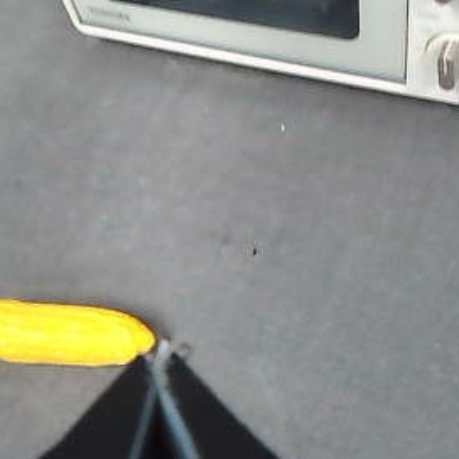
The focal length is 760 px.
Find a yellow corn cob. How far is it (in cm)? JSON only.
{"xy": [9, 329], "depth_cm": 52.7}
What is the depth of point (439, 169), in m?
0.56
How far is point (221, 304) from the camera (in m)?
0.54
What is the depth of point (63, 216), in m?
0.62
